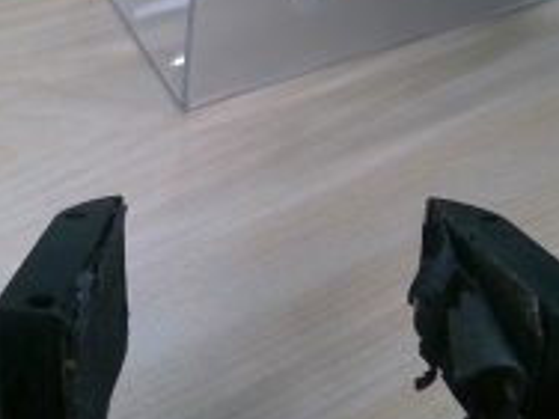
**Question:** Is the spot at (468, 364) or is the spot at (557, 206) the farther one from the camera? Reply in plain English.
**Answer:** Comparing the spot at (468, 364) with the spot at (557, 206), the object at greater depth is the spot at (557, 206).

**Question:** How far off is the spot at (96, 304) from whoever took this picture? No need to be exact. Reply in plain English.
**Answer:** The spot at (96, 304) is at a depth of 79 millimeters.

**Question:** In terms of distance to the camera, which is greater: the spot at (165, 372) or the spot at (218, 191)? Reply in plain English.
**Answer:** In terms of distance to the camera, between the spot at (165, 372) and the spot at (218, 191) the larger belongs to the spot at (218, 191).

**Question:** How far from the camera would you say the spot at (227, 203) is? No need to be exact. Reply in plain English.
**Answer:** The camera depth at the spot at (227, 203) is 168 millimeters.

